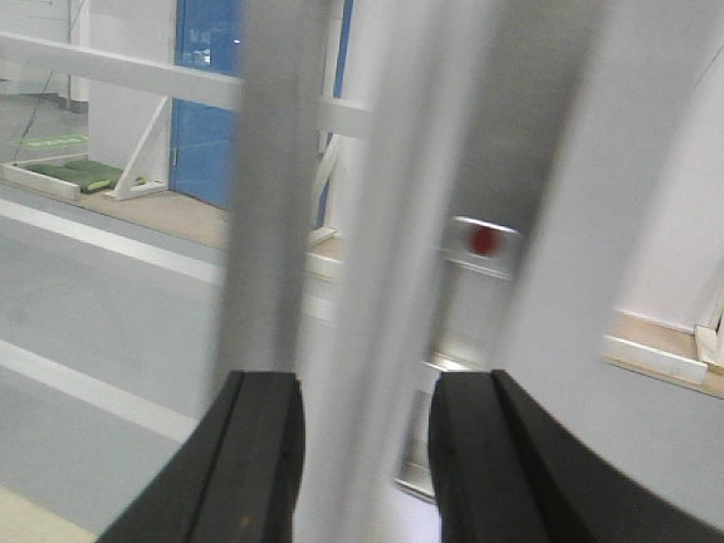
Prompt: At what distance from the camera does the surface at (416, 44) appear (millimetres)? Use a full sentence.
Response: The surface at (416, 44) sits 226 millimetres from the camera.

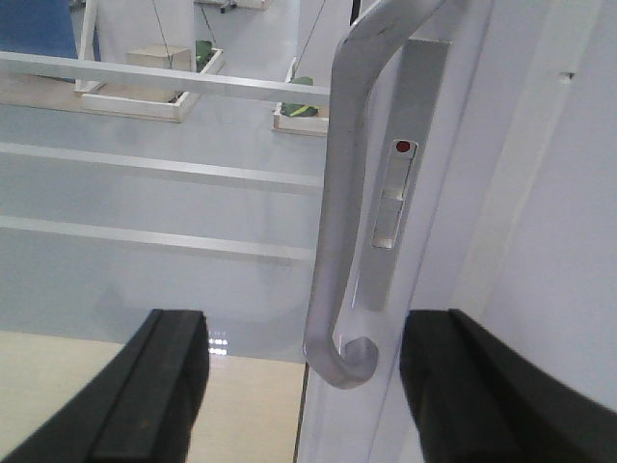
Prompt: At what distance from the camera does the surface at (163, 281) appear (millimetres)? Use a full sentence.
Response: The surface at (163, 281) sits 393 millimetres from the camera.

